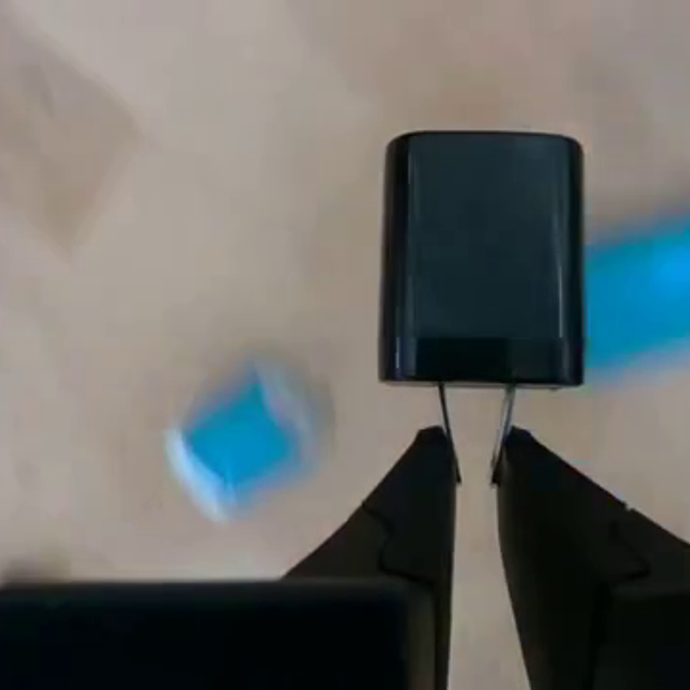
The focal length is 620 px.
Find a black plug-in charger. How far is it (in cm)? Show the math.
Position in the image: (482, 204)
Opposite edges: (482, 133), (482, 382)
Apparent size = 382 - 133 = 249 px
Actual size ≈ 3.6 cm
Depth = focal length * actual size / apparent size = 620 * 3.6 / 249 = 9.0 cm
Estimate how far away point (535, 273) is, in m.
0.090
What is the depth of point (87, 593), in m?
0.035
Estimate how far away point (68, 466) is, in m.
0.214
